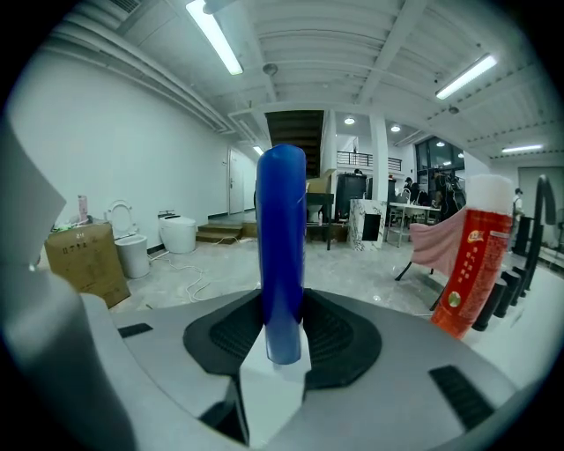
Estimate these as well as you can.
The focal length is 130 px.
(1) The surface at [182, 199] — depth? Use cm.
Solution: The depth is 216.0 centimetres.
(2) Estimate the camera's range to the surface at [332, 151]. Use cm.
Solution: Approximately 250.1 centimetres.
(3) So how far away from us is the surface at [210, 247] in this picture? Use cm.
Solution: Its depth is about 202.2 centimetres.
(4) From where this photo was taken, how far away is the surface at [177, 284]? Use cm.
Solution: Estimated at 99.8 centimetres.
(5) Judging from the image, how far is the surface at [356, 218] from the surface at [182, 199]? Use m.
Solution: Close to 3.133 metres.
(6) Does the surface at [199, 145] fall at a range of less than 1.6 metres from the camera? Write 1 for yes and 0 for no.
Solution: 0
